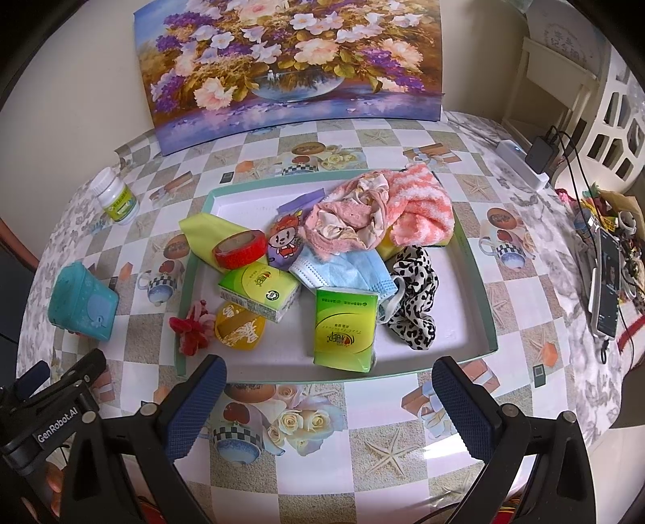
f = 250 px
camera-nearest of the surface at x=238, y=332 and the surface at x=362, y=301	surface at x=362, y=301
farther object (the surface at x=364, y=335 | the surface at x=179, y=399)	surface at x=364, y=335
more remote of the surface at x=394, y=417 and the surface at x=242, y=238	surface at x=242, y=238
